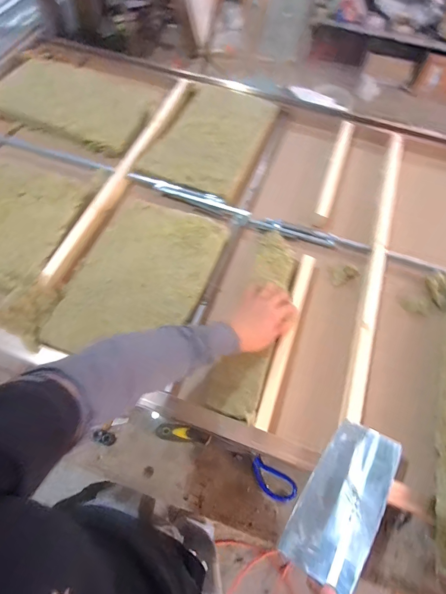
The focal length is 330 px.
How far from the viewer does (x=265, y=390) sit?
0.606 metres

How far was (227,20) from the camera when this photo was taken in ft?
7.420

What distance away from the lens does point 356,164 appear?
89.0 cm

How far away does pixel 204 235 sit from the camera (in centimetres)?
75.9

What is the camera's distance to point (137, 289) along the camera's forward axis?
0.681 m

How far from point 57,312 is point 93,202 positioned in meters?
0.290

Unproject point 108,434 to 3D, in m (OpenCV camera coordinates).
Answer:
(-0.234, 0.283, 0.669)

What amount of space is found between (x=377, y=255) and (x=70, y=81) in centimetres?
97.8

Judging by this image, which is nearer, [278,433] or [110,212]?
[278,433]

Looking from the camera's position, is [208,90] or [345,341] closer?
[345,341]

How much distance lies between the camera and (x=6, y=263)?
68.1 centimetres

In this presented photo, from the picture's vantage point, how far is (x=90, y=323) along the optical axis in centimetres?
63.5

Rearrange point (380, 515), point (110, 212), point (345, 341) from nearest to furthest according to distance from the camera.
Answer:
point (380, 515) < point (345, 341) < point (110, 212)

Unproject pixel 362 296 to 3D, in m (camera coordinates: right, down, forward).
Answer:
(0.303, -0.001, 0.708)

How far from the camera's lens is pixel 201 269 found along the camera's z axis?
72.3 centimetres

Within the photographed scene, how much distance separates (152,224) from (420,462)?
724mm

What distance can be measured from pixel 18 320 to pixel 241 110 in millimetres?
844

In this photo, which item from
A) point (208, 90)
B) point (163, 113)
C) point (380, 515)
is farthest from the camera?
point (208, 90)

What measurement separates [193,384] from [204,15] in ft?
8.635

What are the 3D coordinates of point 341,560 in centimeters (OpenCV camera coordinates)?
(14.5, 32.2, 39.9)

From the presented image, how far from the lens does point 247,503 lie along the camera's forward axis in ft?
2.082

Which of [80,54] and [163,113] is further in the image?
[80,54]

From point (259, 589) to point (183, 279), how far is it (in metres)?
1.170
